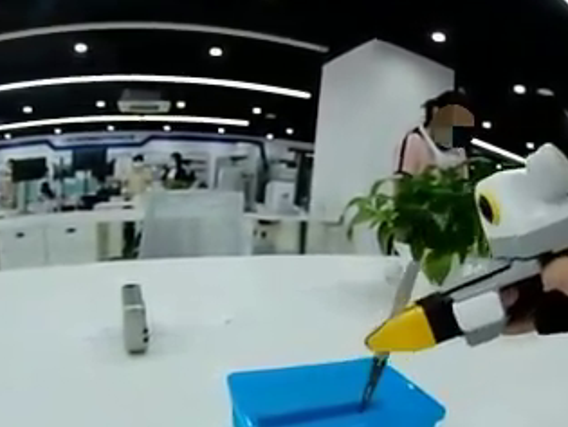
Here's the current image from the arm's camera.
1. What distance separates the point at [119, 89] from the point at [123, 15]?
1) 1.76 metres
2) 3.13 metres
1)
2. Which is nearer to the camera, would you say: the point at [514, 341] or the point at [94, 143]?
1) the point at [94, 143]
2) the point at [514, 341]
2)
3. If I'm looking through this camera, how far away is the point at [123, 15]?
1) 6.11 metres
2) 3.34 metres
2)
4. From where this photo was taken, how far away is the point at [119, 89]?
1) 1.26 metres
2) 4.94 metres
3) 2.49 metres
2)
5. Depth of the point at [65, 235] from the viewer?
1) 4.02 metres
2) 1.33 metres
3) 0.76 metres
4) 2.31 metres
4)
